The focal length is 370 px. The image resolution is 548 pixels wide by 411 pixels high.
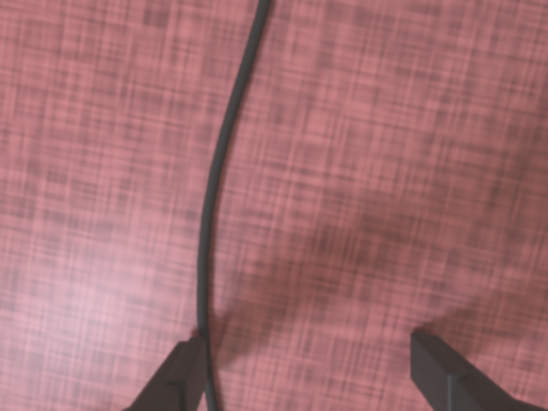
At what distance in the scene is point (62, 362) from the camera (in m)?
0.14

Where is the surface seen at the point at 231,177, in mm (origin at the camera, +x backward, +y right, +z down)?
(-128, -15, -10)

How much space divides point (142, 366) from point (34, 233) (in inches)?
2.46

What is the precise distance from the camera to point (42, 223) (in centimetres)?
13.2

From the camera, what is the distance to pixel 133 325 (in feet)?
0.44

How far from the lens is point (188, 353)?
0.379 ft

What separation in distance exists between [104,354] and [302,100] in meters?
0.12

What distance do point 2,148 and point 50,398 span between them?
94 mm

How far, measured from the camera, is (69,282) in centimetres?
13.4

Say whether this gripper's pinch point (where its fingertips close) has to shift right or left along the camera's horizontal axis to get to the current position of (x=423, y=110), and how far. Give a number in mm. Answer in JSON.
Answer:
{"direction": "right", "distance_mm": 38}

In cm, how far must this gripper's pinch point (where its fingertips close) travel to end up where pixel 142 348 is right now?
6.1

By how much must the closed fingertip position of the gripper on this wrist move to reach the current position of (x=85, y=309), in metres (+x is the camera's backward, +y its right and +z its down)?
(-0.006, -0.081, -0.015)

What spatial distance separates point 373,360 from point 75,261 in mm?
113

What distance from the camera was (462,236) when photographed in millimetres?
126

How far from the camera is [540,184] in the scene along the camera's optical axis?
0.12m

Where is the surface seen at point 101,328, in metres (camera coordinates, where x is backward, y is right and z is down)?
(-0.135, -0.064, 0.045)

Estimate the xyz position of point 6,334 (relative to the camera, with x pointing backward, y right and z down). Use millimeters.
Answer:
(-137, -100, 48)

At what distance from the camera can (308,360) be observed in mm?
132

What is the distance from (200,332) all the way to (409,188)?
88mm

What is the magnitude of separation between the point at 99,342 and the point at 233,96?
0.333ft

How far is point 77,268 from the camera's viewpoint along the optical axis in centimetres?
13.3
